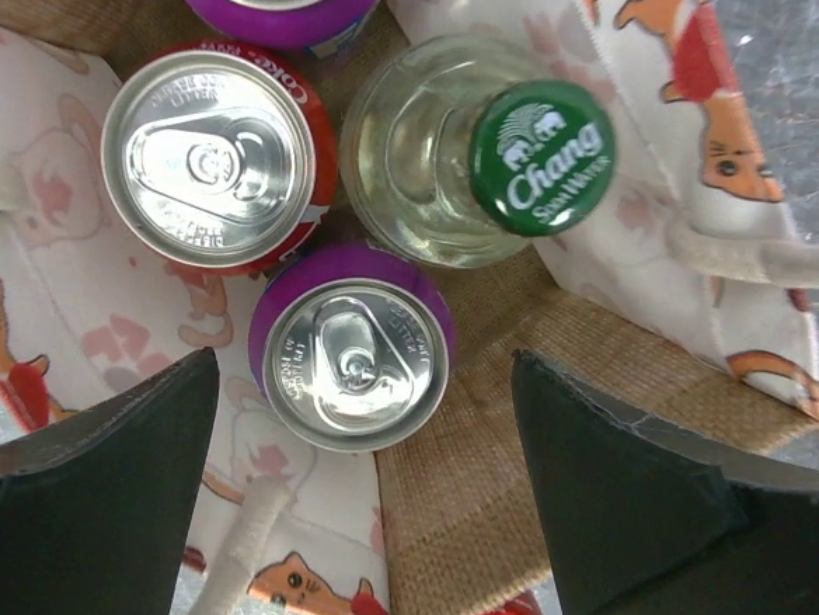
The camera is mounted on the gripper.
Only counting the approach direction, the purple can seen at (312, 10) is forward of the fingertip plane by 6.0 cm.
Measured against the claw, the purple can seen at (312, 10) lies left.
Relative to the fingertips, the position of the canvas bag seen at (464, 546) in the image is lower.
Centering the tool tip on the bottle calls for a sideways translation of 1.9 cm to the right.
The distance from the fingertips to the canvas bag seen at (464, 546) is 5.9 cm.
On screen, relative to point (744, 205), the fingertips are lower.
